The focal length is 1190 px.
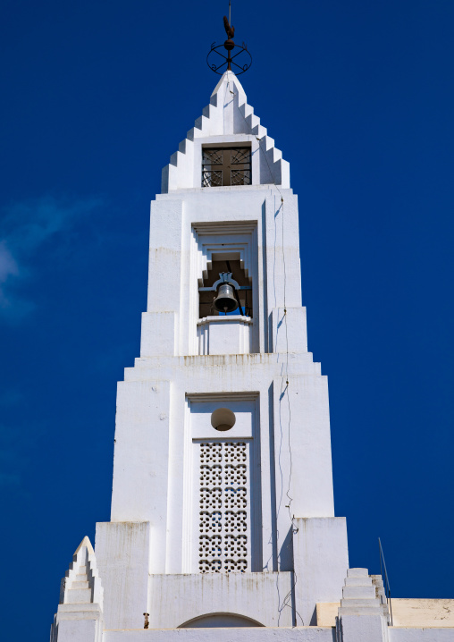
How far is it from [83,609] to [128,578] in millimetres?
2876

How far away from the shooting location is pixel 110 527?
23.4 m

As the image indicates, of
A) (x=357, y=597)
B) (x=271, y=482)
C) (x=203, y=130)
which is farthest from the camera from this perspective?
(x=203, y=130)

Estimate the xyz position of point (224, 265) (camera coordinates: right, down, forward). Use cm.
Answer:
(-5, -135, 2883)

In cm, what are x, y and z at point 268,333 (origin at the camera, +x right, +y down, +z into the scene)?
(91, 26, 2617)

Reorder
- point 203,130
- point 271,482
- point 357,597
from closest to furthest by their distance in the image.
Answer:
point 357,597
point 271,482
point 203,130

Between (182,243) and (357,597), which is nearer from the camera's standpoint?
(357,597)

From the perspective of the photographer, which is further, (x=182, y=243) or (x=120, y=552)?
(x=182, y=243)

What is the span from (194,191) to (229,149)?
198cm

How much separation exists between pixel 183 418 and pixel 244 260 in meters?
4.75

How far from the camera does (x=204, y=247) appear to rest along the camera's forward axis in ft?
92.2

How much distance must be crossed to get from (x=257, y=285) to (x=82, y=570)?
895cm

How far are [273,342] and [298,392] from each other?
1.46m

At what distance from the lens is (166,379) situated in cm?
2531

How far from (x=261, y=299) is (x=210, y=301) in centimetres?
172

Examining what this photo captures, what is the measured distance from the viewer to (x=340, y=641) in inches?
778

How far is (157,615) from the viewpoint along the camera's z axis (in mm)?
22547

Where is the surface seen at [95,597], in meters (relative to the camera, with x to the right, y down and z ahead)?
(-2.22, 4.66, 20.11)

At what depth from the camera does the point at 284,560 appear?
2316cm

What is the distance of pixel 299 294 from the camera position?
26.5 m

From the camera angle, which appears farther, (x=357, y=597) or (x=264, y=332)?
(x=264, y=332)

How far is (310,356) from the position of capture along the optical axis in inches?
1000

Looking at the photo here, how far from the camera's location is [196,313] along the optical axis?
2716 cm
